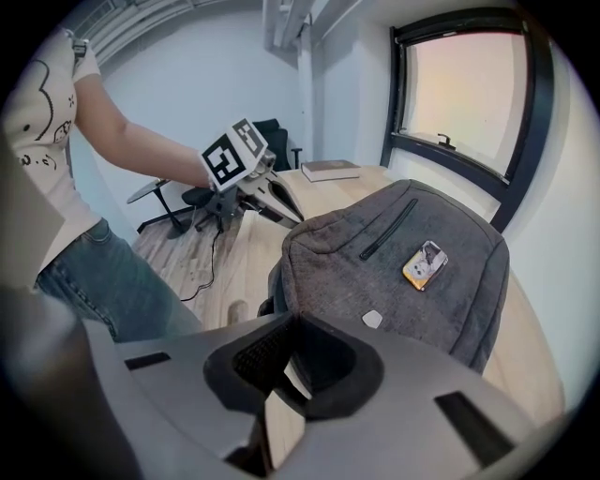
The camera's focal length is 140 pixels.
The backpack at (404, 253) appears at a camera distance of 18.0 cm.
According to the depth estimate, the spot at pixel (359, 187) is 47.7 cm from the camera.
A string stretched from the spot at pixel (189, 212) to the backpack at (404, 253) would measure 271.4 cm.
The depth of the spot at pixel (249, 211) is 40.1 cm.
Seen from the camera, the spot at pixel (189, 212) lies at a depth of 197.6 cm.
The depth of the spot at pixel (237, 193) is 18.3 cm.
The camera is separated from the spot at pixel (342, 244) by 21.5 cm.
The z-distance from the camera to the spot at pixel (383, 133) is 80.1 cm.
